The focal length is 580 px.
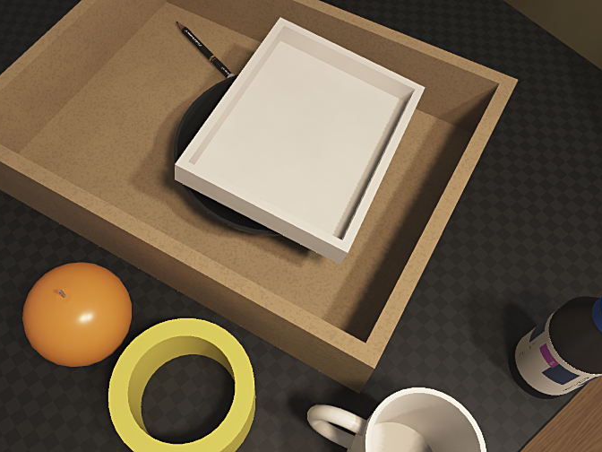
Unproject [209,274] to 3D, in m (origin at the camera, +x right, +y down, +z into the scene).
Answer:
(-0.067, 0.036, 0.418)

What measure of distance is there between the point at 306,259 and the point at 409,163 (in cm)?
14.5

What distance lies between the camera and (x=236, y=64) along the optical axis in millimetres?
615

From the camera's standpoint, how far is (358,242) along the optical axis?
0.518m

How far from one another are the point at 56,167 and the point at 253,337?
0.833 feet

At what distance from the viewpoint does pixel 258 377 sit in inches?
18.05

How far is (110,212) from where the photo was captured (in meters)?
0.439

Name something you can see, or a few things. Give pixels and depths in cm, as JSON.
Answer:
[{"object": "pencil", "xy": [205, 51], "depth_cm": 61.1}, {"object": "mug", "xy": [403, 425], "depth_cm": 44.3}, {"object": "tray", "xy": [302, 139], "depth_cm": 48.6}]

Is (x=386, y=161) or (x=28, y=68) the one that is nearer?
(x=386, y=161)

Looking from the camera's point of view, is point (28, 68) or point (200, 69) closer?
point (28, 68)

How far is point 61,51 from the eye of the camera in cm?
53.7

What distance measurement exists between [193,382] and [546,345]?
26.3cm

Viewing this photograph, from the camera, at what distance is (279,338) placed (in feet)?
1.474

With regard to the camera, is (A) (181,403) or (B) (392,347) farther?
(B) (392,347)

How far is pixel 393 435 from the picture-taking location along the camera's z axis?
1.441 ft

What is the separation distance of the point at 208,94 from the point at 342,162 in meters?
0.144

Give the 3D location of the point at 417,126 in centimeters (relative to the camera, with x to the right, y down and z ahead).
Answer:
(11.6, -10.0, 58.5)

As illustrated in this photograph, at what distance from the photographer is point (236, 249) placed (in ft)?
1.669
